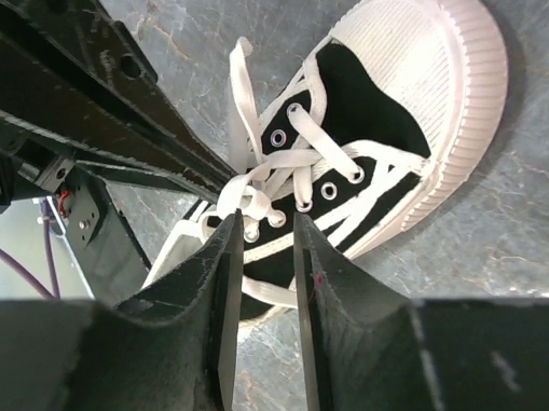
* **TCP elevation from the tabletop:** 11 cm.
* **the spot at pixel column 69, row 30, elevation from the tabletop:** 15 cm.
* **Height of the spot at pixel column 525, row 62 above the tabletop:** 0 cm.
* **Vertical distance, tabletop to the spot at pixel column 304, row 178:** 5 cm.
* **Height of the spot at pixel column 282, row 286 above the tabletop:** 6 cm.
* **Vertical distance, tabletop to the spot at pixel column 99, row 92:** 14 cm.
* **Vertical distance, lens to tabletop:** 22 cm.
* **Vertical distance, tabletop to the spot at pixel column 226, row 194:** 10 cm.
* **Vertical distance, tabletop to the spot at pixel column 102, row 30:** 14 cm.
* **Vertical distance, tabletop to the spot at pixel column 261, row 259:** 7 cm.
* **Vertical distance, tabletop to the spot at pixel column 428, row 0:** 4 cm.
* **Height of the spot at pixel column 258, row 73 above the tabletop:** 0 cm.
